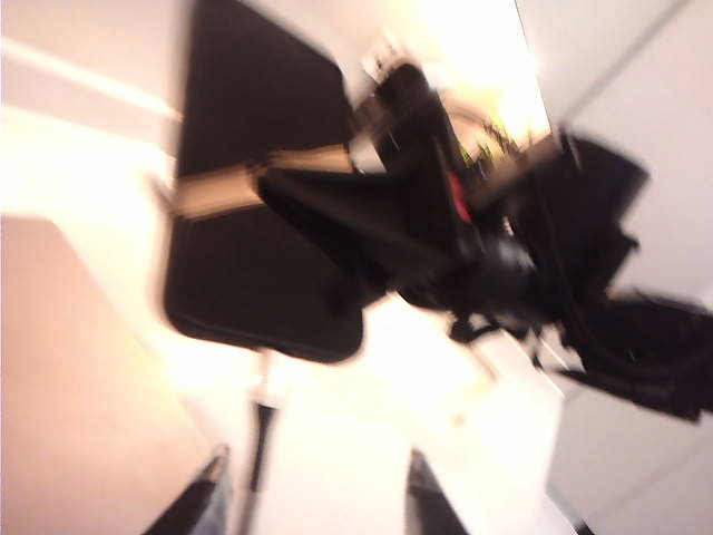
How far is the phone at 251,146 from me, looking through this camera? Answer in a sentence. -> The camera is separated from the phone at 251,146 by 199 mm.
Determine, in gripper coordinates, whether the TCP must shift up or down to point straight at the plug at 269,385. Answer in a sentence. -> In the gripper's frame, pointing straight at the plug at 269,385 requires the gripper to move down.
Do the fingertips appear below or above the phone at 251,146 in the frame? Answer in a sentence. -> In the frame, the fingertips are below the phone at 251,146.
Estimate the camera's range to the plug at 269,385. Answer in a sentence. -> From the lens, the plug at 269,385 is about 167 mm away.
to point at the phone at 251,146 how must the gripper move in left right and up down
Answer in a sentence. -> The end effector points straight at the phone at 251,146 after shifting 37 mm to the left and 25 mm up.
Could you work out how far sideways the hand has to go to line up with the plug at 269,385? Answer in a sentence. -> Compared with the fingertips, the plug at 269,385 sits off to the side by 23 mm to the left.
